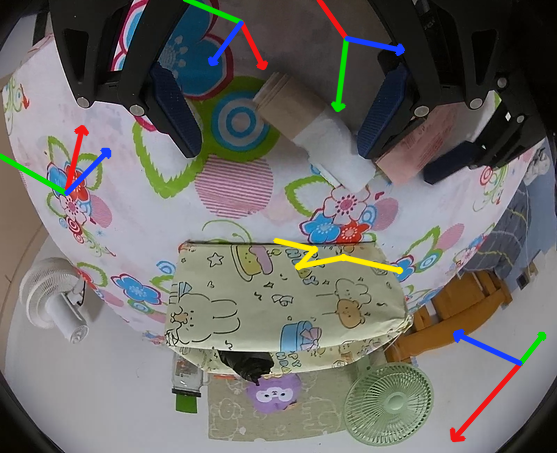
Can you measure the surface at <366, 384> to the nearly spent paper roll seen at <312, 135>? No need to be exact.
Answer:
49 centimeters.
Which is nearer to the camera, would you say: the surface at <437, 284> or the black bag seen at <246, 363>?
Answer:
The black bag seen at <246, 363>.
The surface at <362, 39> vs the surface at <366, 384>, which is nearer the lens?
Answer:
The surface at <362, 39>.
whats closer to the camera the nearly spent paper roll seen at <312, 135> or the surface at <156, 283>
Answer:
The nearly spent paper roll seen at <312, 135>.
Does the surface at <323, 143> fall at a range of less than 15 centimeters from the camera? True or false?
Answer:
True.
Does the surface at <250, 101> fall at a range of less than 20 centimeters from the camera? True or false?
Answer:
True.
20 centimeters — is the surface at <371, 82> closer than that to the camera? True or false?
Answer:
True.
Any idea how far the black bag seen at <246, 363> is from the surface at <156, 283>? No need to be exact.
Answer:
17 centimeters.
